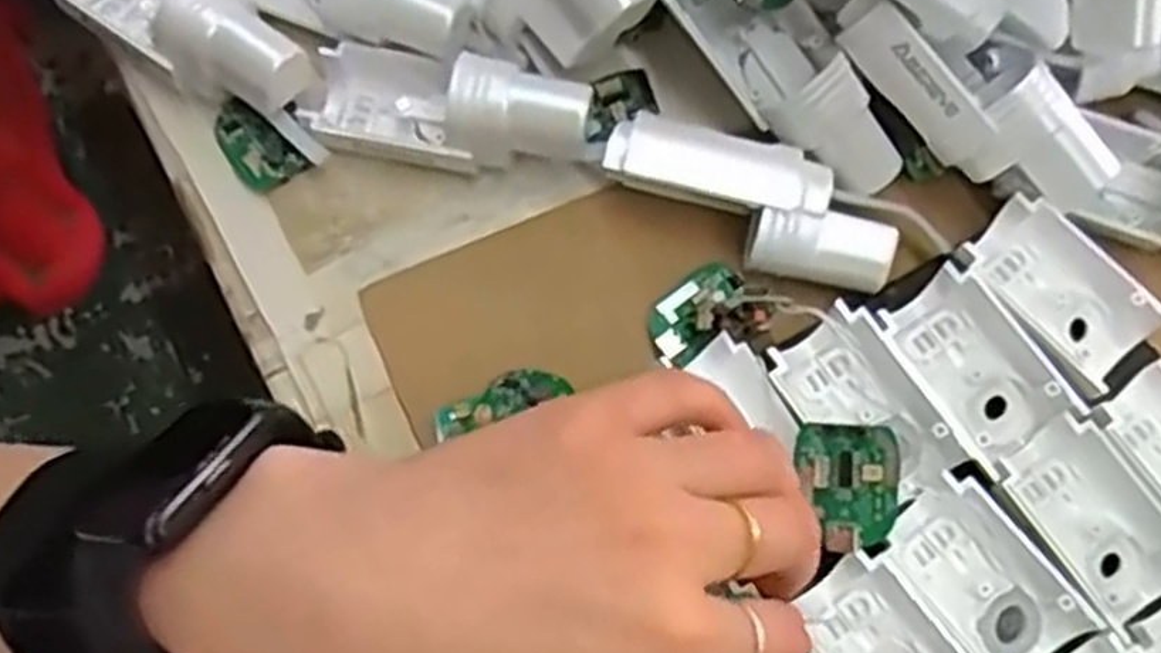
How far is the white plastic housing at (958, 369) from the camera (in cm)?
33.1
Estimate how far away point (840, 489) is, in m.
0.308
